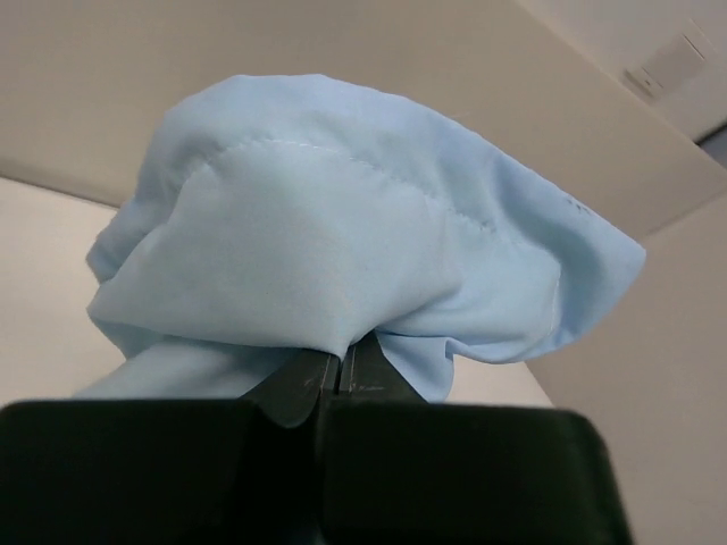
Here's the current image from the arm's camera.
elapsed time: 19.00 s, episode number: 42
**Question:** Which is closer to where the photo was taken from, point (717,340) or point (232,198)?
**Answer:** point (232,198)

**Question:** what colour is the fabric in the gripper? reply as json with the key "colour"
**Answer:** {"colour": "light blue"}

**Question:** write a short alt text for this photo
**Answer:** a crumpled piece of cloth held up between the dark jaws of a gripper against a plain pale background.

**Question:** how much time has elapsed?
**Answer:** 19.00 s have elapsed.

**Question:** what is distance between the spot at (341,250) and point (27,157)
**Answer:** 0.684 metres

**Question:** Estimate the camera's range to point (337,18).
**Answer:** 0.498 metres

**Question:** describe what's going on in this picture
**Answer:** a dark gripper is pinching a piece of thin, stitched cloth, which bunches up and flops over above the jaws. behind it are plain, pale surfaces seen at a tilt, with a small rectangular fitting near the top right corner.

